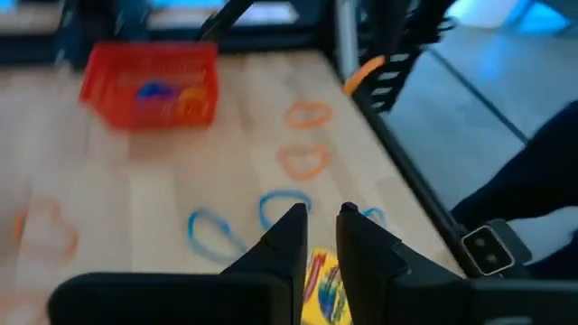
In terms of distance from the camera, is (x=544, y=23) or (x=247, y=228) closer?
(x=247, y=228)

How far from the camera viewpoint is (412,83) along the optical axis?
1963mm

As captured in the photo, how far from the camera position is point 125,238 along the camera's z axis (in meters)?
0.288

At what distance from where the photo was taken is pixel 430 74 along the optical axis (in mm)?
2073

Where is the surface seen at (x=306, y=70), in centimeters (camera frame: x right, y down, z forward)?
(2.6, -16.4, 50.6)

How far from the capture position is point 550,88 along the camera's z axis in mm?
2199

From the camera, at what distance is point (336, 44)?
532 mm

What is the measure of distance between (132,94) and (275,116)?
20.1 centimetres

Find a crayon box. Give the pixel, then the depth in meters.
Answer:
(321, 288), 0.274 meters

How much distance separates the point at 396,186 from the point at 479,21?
3.140 metres

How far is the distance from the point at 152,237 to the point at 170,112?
15.2 centimetres

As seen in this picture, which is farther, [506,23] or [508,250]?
[506,23]

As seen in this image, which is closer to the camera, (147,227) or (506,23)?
(147,227)

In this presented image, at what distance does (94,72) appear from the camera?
1.169ft

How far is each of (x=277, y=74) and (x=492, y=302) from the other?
48.4cm

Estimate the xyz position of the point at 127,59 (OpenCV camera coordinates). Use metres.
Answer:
(-0.223, -0.144, 0.394)

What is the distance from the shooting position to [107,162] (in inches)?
13.33

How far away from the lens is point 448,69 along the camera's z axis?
2.145 m
